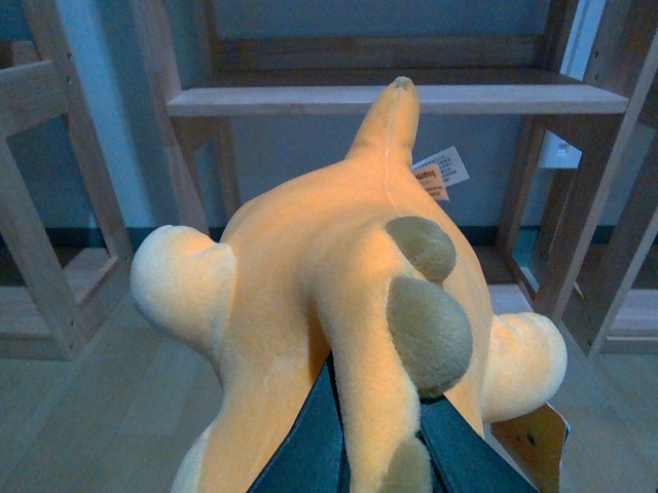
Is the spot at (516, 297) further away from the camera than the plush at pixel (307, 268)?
Yes
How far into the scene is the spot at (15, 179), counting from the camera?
0.719 metres
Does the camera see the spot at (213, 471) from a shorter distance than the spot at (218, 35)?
Yes
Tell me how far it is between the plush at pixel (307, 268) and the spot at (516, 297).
0.940 metres
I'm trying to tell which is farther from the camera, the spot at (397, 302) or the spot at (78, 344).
The spot at (78, 344)
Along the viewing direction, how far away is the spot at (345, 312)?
0.075 metres
